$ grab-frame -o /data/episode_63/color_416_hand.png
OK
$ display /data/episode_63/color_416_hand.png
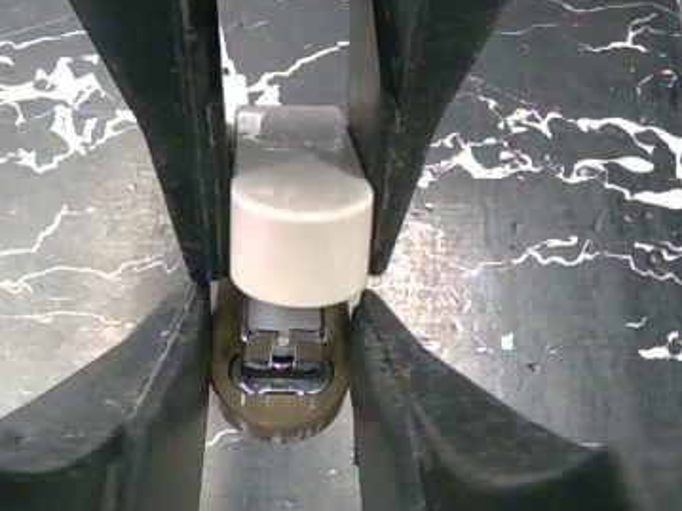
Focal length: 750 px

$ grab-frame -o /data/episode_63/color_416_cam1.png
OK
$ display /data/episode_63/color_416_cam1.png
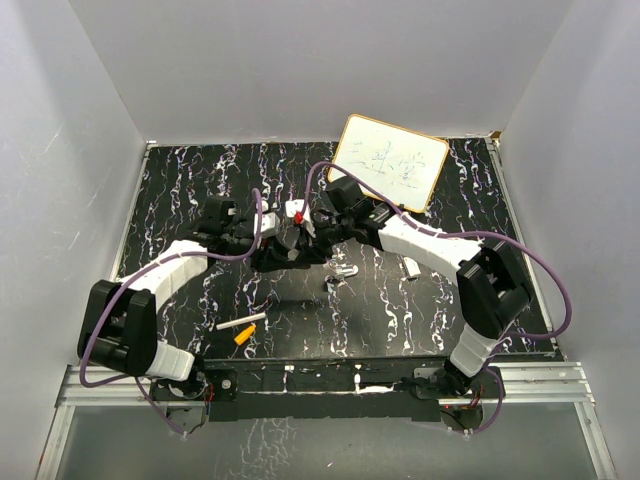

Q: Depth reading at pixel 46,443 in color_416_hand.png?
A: The distance between the lens and pixel 46,443 in color_416_hand.png is 7.3cm.
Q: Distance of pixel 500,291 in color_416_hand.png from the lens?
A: In camera coordinates, pixel 500,291 in color_416_hand.png has a depth of 29.4cm.
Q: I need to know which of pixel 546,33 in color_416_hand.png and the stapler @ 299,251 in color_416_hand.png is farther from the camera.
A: Between pixel 546,33 in color_416_hand.png and the stapler @ 299,251 in color_416_hand.png, the more distant from the lens is pixel 546,33 in color_416_hand.png.
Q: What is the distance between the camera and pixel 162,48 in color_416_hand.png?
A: The camera sees pixel 162,48 in color_416_hand.png at a depth of 9.0cm.
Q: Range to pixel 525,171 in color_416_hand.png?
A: Looking through the camera, pixel 525,171 in color_416_hand.png is about 31.2cm away.
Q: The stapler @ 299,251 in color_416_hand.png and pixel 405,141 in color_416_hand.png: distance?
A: The distance from the stapler @ 299,251 in color_416_hand.png to pixel 405,141 in color_416_hand.png is 2.2cm.
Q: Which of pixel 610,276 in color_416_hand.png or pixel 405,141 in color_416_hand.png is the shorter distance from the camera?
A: When pixel 610,276 in color_416_hand.png and pixel 405,141 in color_416_hand.png are compared by distance to the camera, the closer is pixel 405,141 in color_416_hand.png.
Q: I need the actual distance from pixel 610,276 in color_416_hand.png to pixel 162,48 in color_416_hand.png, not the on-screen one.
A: The estimated distance from pixel 162,48 in color_416_hand.png to pixel 610,276 in color_416_hand.png is 25.1cm.
